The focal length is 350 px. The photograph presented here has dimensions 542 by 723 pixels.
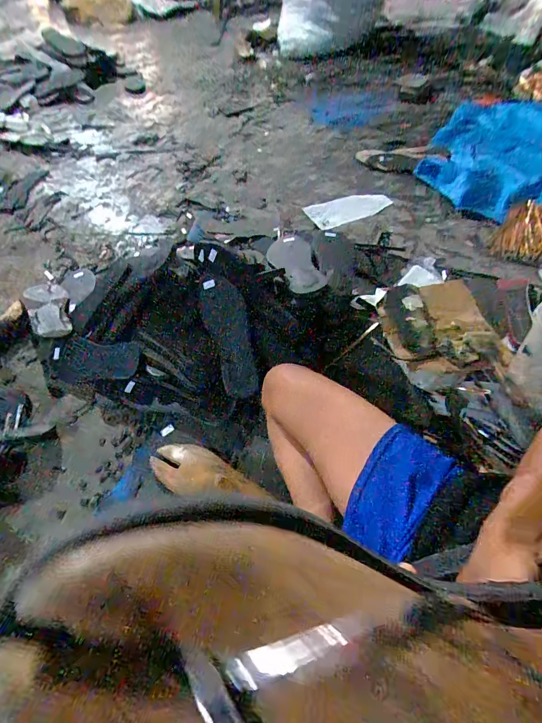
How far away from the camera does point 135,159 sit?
1216 mm

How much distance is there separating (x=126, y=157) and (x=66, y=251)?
460 mm

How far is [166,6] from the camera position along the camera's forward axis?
175.9 cm

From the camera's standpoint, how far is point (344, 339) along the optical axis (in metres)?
0.695

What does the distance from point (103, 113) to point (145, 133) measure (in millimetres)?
152

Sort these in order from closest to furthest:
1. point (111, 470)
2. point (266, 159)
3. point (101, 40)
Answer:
point (111, 470)
point (266, 159)
point (101, 40)

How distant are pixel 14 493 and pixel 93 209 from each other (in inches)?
32.83

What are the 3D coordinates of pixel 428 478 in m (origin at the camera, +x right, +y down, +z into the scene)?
(0.205, 0.152, 0.457)

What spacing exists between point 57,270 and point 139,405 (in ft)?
1.602

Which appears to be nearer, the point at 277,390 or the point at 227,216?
the point at 277,390

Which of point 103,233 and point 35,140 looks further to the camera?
point 35,140

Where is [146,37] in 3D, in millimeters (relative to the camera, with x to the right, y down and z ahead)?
(-550, -1435, 1561)

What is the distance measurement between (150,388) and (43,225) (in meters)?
0.746

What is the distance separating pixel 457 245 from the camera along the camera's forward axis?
3.308 ft

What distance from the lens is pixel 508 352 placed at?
0.579 meters

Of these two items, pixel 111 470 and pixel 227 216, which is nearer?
pixel 111 470

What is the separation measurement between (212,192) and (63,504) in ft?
3.041

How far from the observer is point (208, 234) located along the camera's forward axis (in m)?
1.000

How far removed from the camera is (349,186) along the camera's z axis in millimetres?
988

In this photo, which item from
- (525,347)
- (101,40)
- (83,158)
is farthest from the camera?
(101,40)

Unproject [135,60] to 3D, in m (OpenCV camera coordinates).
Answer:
(-0.616, -1.372, 1.606)

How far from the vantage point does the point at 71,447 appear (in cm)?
65.4

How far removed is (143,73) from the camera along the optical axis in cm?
160.8
